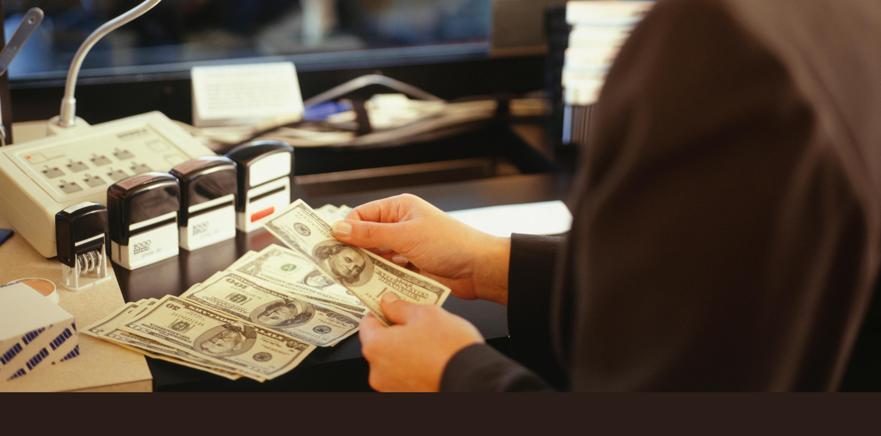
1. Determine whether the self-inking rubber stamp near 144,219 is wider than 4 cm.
yes
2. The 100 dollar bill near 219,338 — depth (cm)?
76
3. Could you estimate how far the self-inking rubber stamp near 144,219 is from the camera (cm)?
85
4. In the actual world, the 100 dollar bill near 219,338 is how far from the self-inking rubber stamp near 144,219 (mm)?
158
